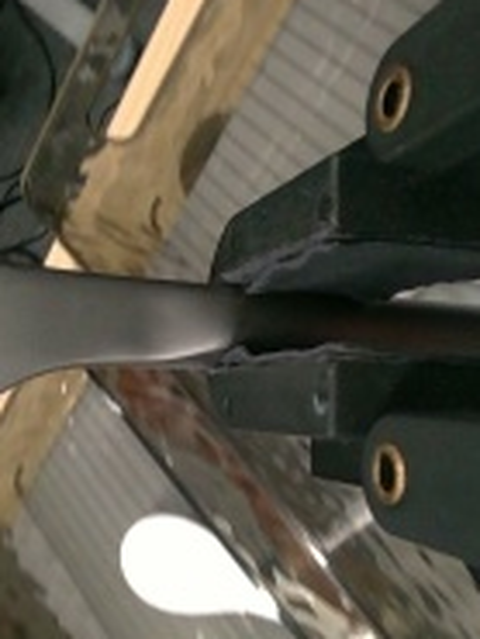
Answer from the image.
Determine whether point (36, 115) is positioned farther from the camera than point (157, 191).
yes
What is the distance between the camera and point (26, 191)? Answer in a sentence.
The image puts point (26, 191) at a depth of 323 mm.
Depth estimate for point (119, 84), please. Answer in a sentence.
The camera sees point (119, 84) at a depth of 325 mm.
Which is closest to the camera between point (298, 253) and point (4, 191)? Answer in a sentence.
Depth-wise, of point (298, 253) and point (4, 191), the nearer is point (298, 253).
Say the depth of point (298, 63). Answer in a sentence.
From the lens, point (298, 63) is about 332 mm away.
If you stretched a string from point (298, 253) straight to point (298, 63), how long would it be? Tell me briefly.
Straight-line distance, point (298, 253) to point (298, 63): 272 mm.
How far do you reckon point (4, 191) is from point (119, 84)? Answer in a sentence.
In the real scene, point (4, 191) and point (119, 84) are separated by 1401 mm, point to point.
